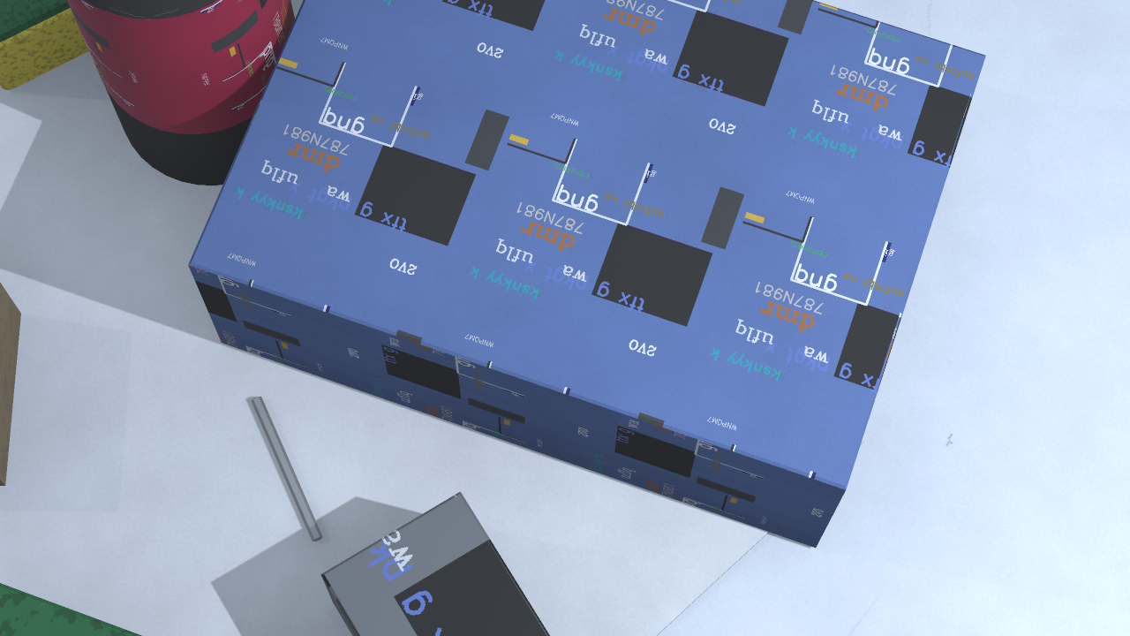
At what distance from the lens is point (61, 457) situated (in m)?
0.668

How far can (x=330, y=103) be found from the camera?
0.629 metres

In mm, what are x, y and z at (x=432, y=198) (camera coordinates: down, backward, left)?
(-33, -620, 37)

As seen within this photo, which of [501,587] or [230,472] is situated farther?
[230,472]

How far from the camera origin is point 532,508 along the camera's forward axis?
0.664 m

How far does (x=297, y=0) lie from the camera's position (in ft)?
2.353

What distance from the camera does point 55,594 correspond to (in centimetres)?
65.4

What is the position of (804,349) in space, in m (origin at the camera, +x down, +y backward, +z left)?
(0.008, -0.608, -0.065)

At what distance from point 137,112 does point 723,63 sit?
17.1 centimetres

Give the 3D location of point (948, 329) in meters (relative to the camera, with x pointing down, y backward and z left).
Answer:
(0.004, -0.686, -0.117)

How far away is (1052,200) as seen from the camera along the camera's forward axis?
70.0 cm

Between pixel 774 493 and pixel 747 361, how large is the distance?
0.135ft

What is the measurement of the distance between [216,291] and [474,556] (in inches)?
4.08

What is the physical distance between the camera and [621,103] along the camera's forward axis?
0.630 metres

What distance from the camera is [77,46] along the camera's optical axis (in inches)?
27.64

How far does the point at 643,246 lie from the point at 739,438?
6.0cm

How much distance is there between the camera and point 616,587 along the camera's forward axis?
657 mm

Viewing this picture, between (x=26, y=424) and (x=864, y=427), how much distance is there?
251 millimetres

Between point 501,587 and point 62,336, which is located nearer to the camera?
point 501,587

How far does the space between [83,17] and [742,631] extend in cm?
25.6
